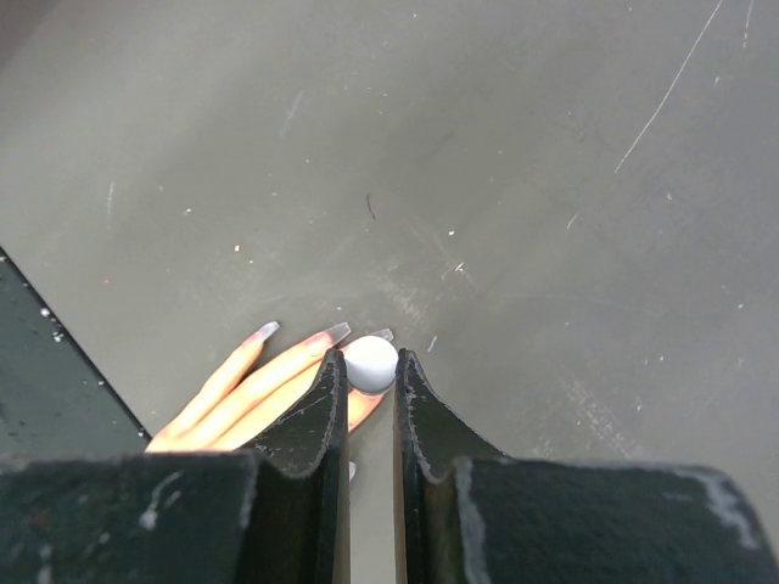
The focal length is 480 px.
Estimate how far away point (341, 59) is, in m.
0.240
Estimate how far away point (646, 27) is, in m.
0.210
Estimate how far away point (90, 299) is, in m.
0.268
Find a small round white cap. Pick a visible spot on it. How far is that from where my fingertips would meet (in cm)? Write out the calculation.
Where the fingertips would meet: pixel (377, 360), depth ≈ 14.9 cm
Small round white cap: pixel (371, 355), depth ≈ 13.0 cm
Ahead = object depth - fingertip depth = 13.0 - 14.9 = -1.9 cm
Right of the fingertips ≈ -0.1 cm
Down from the fingertips ≈ -0.4 cm
Distance = √(ahead² + right² + down²) = √((-1.9)² + (-0.1)² + (-0.4)²) = 1.9 cm
